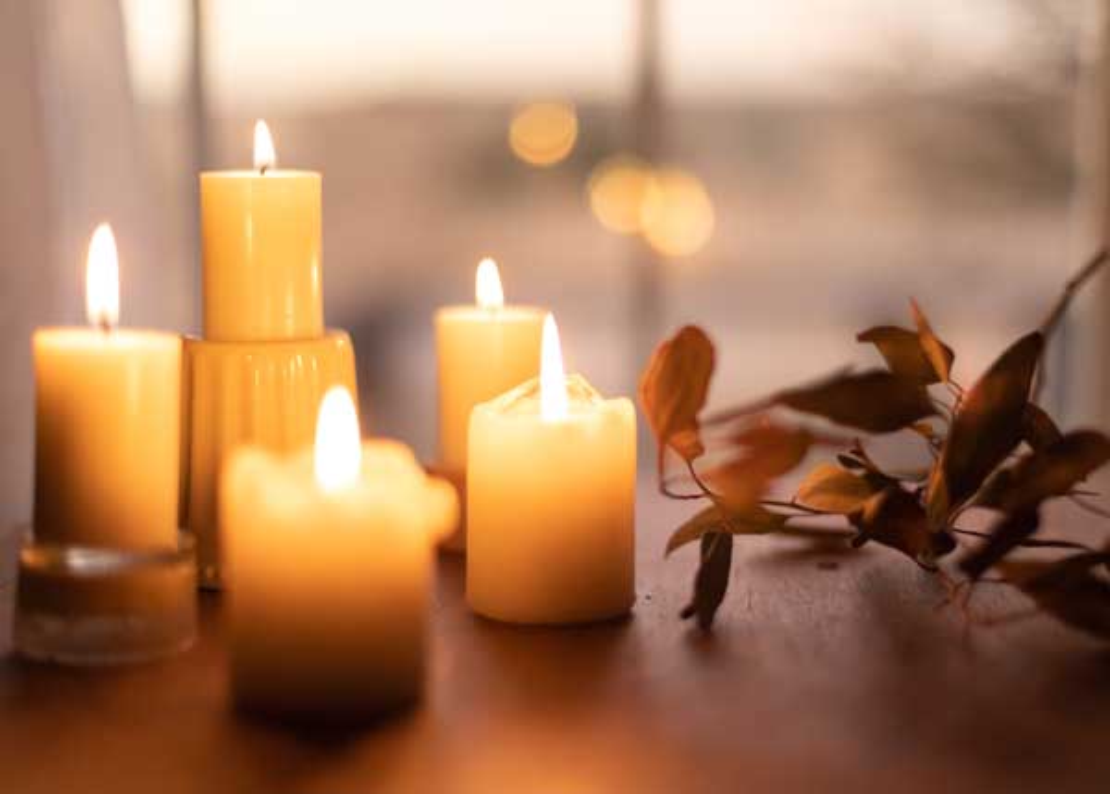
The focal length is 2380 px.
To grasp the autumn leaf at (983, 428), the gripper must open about 2.6 centimetres.
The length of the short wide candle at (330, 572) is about 11.4 centimetres.
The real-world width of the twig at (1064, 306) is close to 0.4 centimetres.
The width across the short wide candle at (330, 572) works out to 7.1 centimetres.
